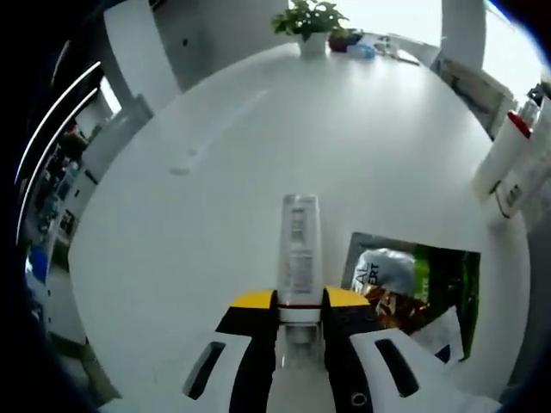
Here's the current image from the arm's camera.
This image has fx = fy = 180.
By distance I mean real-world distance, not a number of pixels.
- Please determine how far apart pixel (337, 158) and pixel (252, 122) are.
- It comes to 0.177 m.
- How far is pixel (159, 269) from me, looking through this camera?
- Roughly 0.170 m from the viewpoint.
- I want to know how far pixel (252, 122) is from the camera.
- Roughly 0.293 m.
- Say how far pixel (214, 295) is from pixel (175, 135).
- That's roughly 0.392 m.
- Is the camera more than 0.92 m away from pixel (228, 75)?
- no
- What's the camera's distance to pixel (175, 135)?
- I'd estimate 0.346 m.
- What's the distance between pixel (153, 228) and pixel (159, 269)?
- That's roughly 0.069 m.
